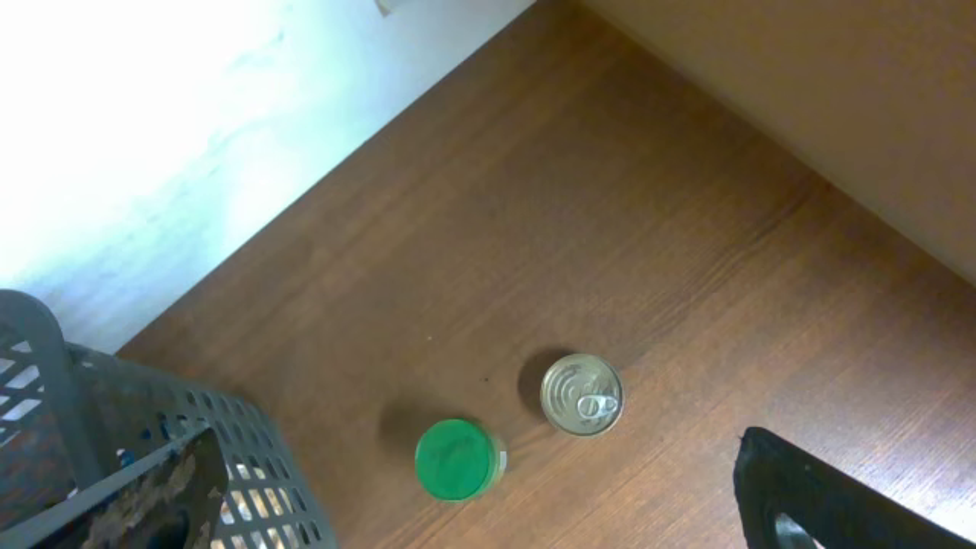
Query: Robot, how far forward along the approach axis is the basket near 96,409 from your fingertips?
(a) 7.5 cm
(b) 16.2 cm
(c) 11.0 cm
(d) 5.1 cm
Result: (b) 16.2 cm
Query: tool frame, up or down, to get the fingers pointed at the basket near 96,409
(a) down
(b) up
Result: (a) down
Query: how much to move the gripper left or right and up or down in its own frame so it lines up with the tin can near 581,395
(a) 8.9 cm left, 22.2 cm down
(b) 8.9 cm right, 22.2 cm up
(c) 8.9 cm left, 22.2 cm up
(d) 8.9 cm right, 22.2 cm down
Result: (d) 8.9 cm right, 22.2 cm down
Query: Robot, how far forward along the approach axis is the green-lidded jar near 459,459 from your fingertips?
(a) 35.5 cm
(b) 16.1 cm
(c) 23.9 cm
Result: (c) 23.9 cm
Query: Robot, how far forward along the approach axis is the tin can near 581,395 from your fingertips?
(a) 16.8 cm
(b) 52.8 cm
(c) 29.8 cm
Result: (c) 29.8 cm
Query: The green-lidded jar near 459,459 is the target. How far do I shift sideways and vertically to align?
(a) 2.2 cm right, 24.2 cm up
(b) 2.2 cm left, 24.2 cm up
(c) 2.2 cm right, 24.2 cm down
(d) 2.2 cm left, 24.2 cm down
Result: (d) 2.2 cm left, 24.2 cm down
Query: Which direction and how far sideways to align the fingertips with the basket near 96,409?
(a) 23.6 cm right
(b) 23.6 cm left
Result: (b) 23.6 cm left
